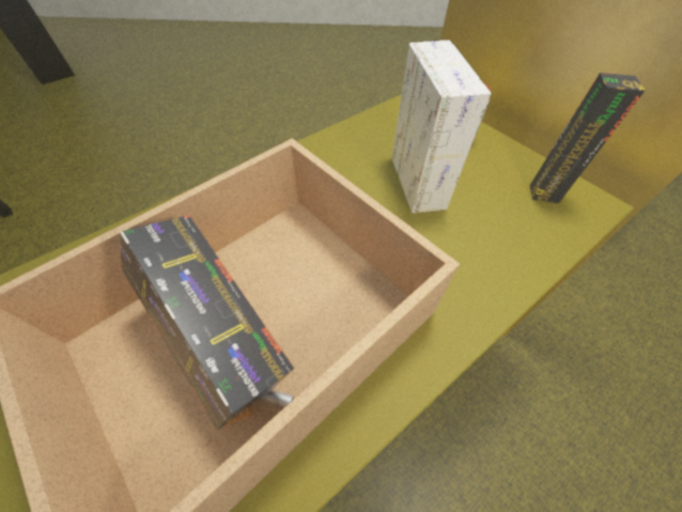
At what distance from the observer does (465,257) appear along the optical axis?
508 mm

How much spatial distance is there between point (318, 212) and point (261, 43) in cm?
248.4

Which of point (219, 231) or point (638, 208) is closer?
point (219, 231)

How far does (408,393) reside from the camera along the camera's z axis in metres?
0.39

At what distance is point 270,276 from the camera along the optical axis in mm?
484

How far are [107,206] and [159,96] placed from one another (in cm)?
92.3

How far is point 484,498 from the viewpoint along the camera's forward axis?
86.3cm

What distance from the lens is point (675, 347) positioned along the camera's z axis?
3.606ft

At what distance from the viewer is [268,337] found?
1.117 feet

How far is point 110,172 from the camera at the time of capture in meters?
1.60

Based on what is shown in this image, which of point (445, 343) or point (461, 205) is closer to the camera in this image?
point (445, 343)

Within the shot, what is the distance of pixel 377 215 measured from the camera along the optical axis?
1.332 feet

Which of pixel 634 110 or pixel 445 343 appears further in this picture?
pixel 634 110

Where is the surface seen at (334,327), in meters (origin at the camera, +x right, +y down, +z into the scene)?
(-0.009, 0.096, 0.438)

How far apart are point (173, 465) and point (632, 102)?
2.294 ft

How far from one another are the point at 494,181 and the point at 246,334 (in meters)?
0.52

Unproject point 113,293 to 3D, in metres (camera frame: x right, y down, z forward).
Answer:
(-0.295, 0.049, 0.427)
